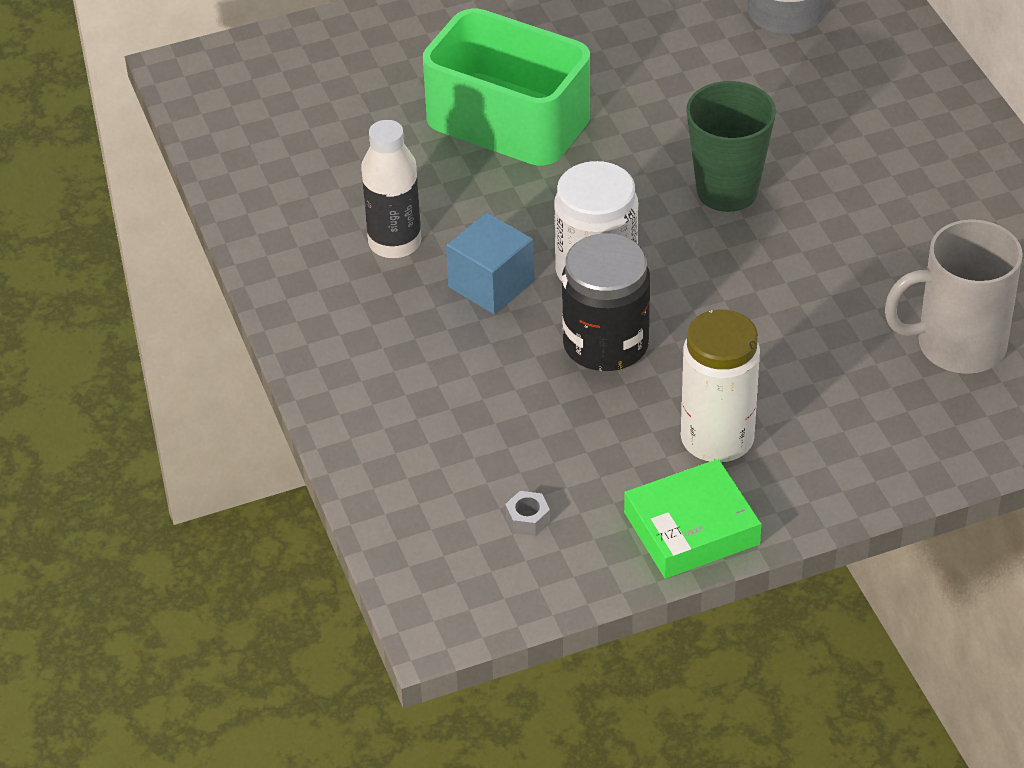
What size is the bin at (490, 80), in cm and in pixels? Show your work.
Actual size ≈ 16.6 cm
Endpoints: (423, 58), (589, 114)
Size in pixels = √((589 - 423)² + (114 - 58)²) = 175 px
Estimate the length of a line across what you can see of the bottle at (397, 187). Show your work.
Actual size ≈ 4.8 cm
Endpoints: (363, 191), (417, 186)
Size in pixels = √((417 - 363)² + (191 - 186)²) = 54 px
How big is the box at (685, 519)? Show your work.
Actual size ≈ 9.0 cm
Endpoints: (640, 536), (744, 499)
Size in pixels = √((744 - 640)² + (536 - 499)²) = 110 px
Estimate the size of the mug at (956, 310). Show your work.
Actual size ≈ 12.9 cm
Endpoints: (923, 352), (1016, 238)
Size in pixels = √((1016 - 923)² + (352 - 238)²) = 147 px
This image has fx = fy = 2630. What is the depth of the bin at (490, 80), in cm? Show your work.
Depth = focal length · actual size / size in pixels = 2630 · 16.6 / 175 = 249.5 cm
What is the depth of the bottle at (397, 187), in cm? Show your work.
Depth = focal length · actual size / size in pixels = 2630 · 4.8 / 54 = 233.8 cm
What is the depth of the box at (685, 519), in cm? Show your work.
Depth = focal length · actual size / size in pixels = 2630 · 9.0 / 110 = 215.2 cm
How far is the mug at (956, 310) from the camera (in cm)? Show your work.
Depth = focal length · actual size / size in pixels = 2630 · 12.9 / 147 = 230.8 cm
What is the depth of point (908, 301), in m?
2.326
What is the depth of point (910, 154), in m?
2.457
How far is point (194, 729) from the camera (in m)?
3.173
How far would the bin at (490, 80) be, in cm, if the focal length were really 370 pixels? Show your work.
Depth = focal length · actual size / size in pixels = 370 · 16.6 / 175 = 35.1 cm
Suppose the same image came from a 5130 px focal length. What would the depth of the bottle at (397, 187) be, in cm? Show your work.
Depth = focal length · actual size / size in pixels = 5130 · 4.8 / 54 = 456.0 cm
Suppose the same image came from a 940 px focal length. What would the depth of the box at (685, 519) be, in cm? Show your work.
Depth = focal length · actual size / size in pixels = 940 · 9.0 / 110 = 76.9 cm
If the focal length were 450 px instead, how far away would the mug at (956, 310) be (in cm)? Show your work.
Depth = focal length · actual size / size in pixels = 450 · 12.9 / 147 = 39.5 cm
